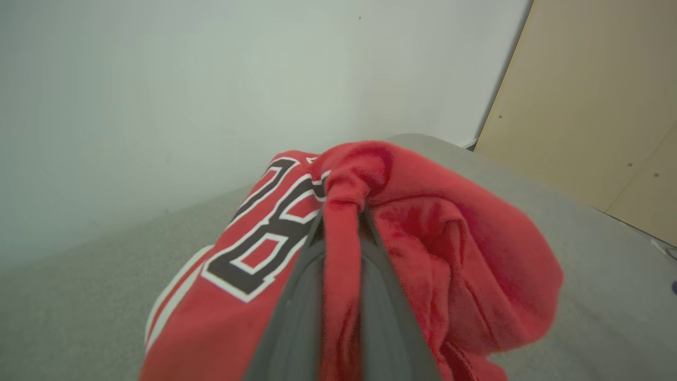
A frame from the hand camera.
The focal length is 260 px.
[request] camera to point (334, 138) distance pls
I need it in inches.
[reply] 24.7 in
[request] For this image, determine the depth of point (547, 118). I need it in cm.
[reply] 93.2 cm
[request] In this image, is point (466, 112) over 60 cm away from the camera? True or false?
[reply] true
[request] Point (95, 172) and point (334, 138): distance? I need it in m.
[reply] 0.450 m
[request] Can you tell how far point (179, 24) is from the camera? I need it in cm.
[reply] 33.0 cm
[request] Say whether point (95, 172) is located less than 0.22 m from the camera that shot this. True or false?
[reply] false
